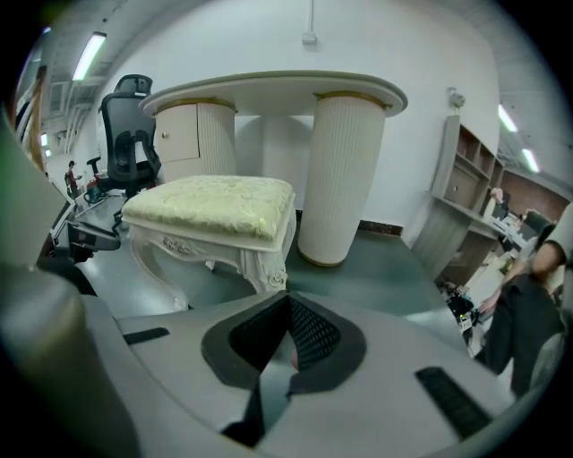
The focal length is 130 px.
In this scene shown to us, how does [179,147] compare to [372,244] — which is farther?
[372,244]

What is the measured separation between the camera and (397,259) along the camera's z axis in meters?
0.703

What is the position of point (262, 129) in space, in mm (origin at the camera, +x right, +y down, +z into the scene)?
(-167, -640, 761)

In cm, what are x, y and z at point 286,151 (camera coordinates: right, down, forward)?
(-1.6, -49.4, 81.4)

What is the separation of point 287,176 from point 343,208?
53.4 cm

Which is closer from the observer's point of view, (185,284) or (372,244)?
(185,284)

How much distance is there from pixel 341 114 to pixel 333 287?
653mm

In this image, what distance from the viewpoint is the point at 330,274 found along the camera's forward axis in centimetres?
60.4

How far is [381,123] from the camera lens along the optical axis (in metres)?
0.342

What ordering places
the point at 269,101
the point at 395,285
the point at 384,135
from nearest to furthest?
the point at 269,101 → the point at 395,285 → the point at 384,135

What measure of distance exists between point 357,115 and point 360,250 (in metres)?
0.695

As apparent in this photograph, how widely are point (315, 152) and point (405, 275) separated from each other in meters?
0.791

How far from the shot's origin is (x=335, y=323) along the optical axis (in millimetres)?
62

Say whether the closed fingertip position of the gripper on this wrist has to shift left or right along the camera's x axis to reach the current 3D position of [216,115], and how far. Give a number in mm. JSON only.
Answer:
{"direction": "left", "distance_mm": 290}

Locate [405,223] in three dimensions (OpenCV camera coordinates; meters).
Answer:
(0.931, -0.032, 0.884)

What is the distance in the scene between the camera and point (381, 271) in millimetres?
625

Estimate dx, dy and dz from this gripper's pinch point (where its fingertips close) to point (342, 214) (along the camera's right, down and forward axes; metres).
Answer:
(0.216, -0.104, 0.396)

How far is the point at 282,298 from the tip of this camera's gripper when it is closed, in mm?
10

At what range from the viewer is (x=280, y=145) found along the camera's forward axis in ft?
2.622

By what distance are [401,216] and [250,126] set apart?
1.272 metres

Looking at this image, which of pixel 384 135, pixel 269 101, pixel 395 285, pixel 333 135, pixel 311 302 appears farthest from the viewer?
pixel 384 135

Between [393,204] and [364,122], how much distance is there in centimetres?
75.5

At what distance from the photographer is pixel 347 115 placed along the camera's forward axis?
1.081 feet

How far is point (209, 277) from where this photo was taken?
1.718 feet

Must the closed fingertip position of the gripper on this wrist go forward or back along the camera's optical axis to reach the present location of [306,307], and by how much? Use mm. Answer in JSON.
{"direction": "back", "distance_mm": 24}

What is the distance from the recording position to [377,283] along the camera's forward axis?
563mm

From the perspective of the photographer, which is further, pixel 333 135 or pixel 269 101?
pixel 269 101
